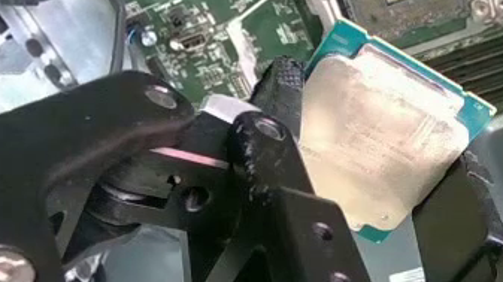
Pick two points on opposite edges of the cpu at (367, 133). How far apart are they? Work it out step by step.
Real size ≈ 4.1 cm
Edges: (302, 93), (439, 178)
Size in pixels = √((439 - 302)² + (178 - 93)²) = 161 px
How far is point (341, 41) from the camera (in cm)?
13.3
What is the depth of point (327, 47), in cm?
13.4
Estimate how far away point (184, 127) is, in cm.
10.4
